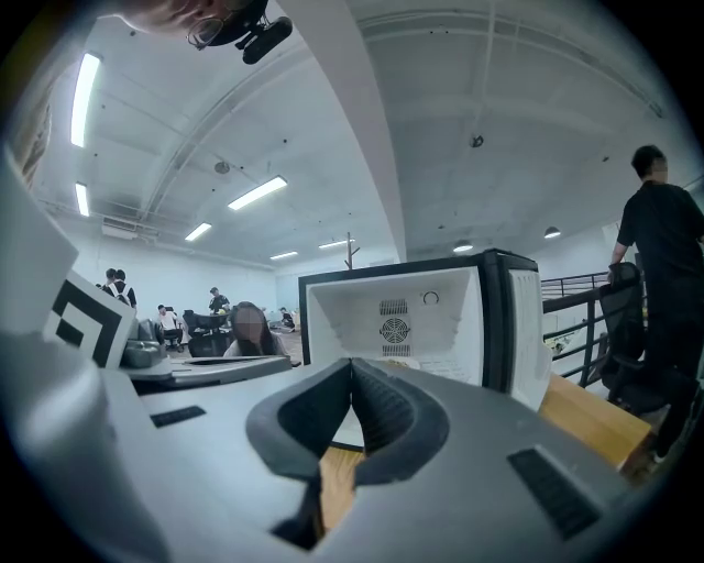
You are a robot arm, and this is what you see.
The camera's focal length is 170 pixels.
Prompt: Tell me how far into the scene the spot at pixel (400,141) sits, measured from the camera. Use m. Reply in plain English.
Response: 2.07 m.

Prompt: Camera-wise, the spot at pixel (433,154) or the spot at pixel (377,258), which is closer? Reply in plain English.
Response: Looks like the spot at pixel (433,154).

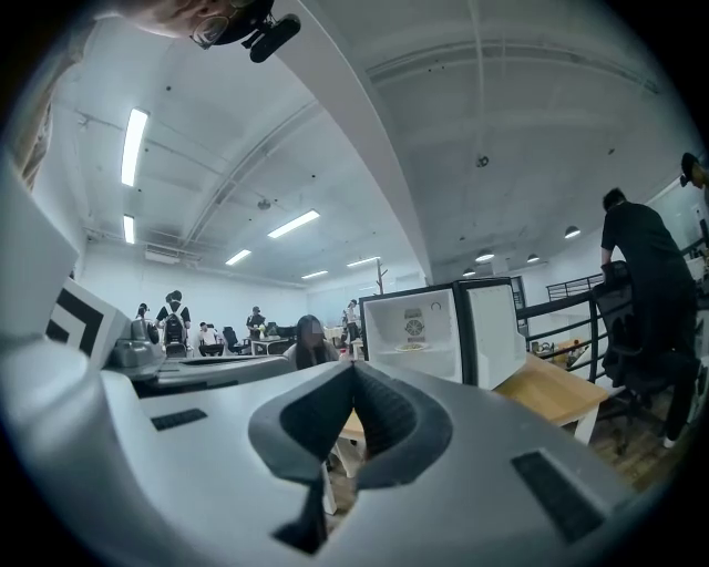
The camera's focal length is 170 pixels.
Prompt: Tell me how far into the scene the spot at pixel (326,256) sits, measured from the camera. Use m. Reply in plain English.
Response: 5.99 m.

Prompt: Camera-wise, the spot at pixel (267,301) or the spot at pixel (496,227), which is closer? Reply in plain English.
Response: Looks like the spot at pixel (496,227).

